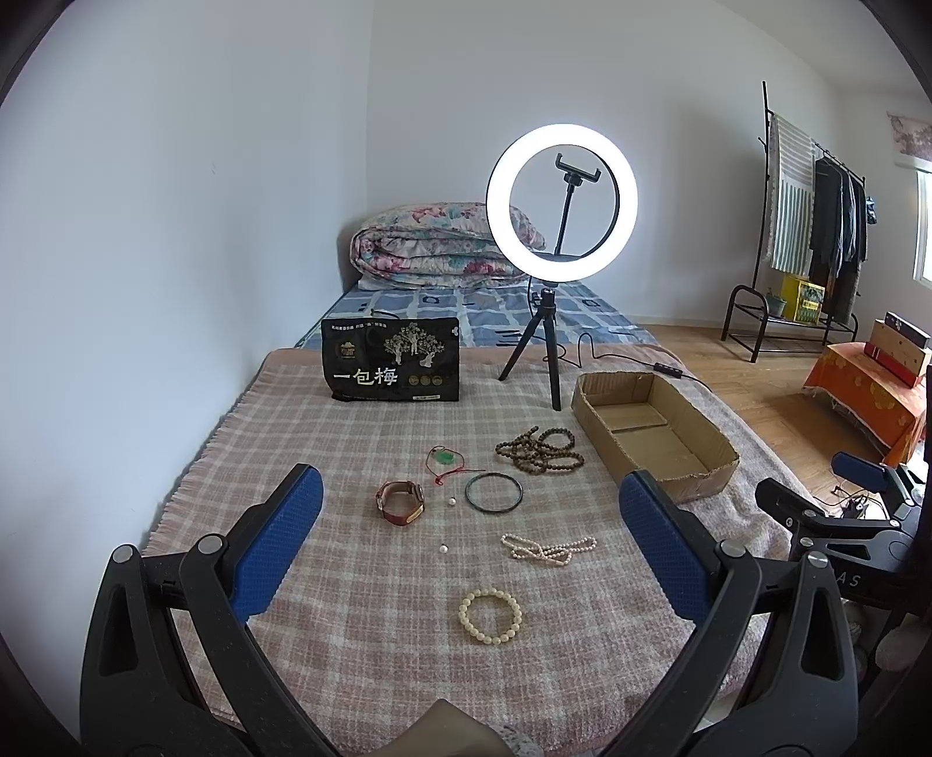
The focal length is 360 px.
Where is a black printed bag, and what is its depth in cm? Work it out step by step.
Location: (391, 360)
Endpoints: (321, 359), (459, 359)
Apparent size = 459 - 321 = 138 px
Physical size ≈ 23.7 cm
Depth = focal length · physical size / apparent size = 360 · 23.7 / 138 = 61.8 cm
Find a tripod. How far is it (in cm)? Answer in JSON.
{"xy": [550, 312], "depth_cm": 60.2}
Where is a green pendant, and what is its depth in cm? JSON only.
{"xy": [444, 459], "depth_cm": 48.4}
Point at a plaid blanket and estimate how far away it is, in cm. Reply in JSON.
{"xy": [362, 630], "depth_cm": 25.8}
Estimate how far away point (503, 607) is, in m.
0.287
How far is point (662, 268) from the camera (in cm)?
187.5
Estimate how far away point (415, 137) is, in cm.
150.7
